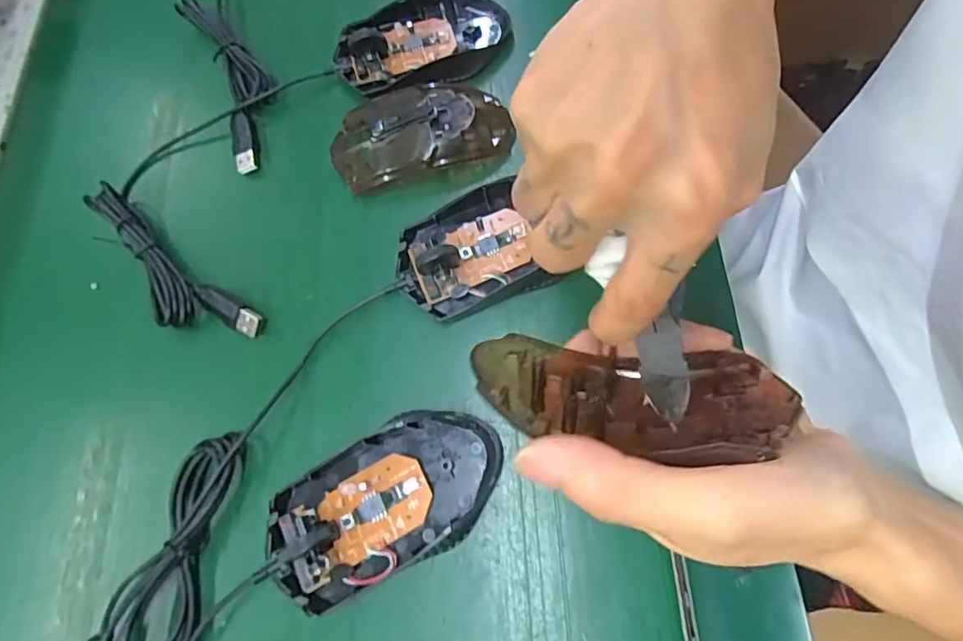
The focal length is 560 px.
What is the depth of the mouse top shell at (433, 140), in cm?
34.2
